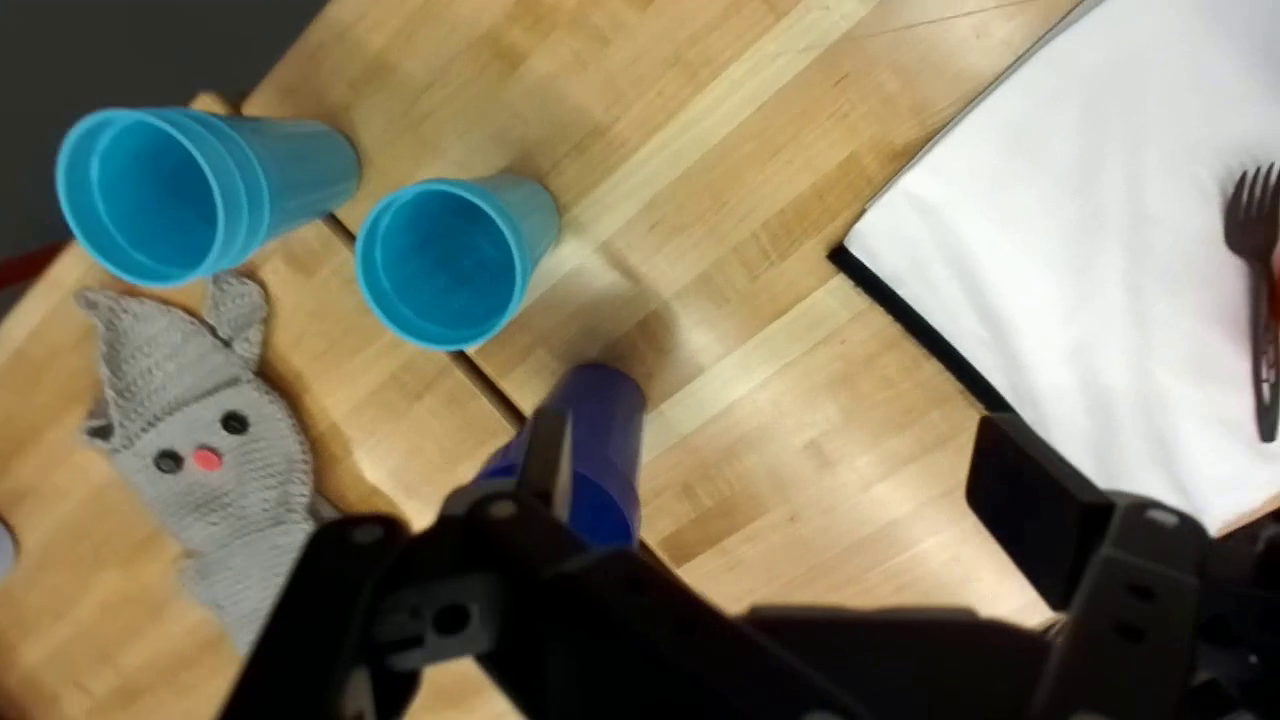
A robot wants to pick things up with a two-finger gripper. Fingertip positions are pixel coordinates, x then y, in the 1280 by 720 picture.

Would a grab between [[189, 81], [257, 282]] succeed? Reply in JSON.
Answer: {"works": true}

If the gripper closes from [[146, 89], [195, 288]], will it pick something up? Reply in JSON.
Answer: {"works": true}

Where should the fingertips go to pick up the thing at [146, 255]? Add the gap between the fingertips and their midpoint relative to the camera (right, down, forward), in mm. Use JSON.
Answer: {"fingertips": [[132, 87], [206, 290]], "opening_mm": 90, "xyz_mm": [-210, -74, 328]}

